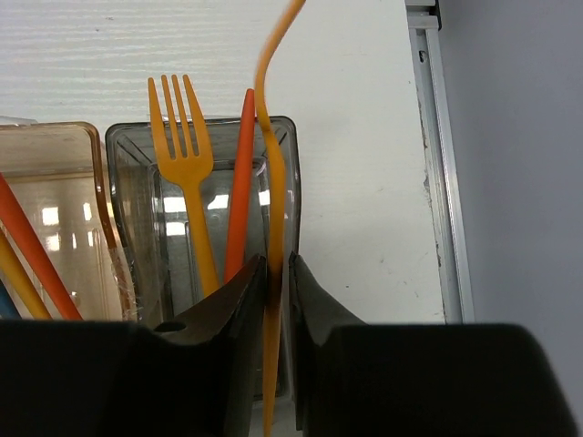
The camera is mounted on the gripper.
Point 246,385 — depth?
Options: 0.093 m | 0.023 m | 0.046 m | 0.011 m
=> 0.093 m
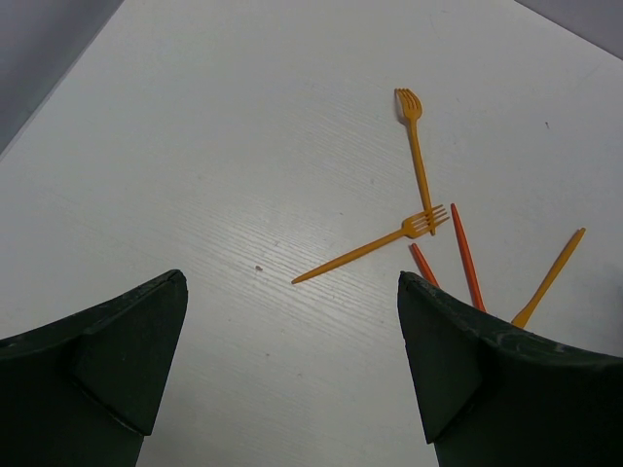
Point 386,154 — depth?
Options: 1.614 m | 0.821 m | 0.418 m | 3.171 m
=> 0.418 m
